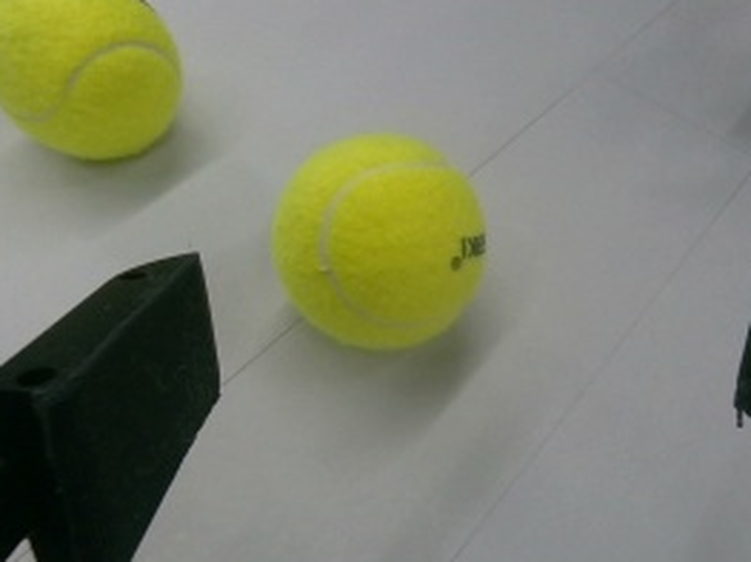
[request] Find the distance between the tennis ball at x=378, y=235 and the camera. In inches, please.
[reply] ~6.5 in
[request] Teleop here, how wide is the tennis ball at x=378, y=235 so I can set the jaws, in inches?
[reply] ~2.4 in
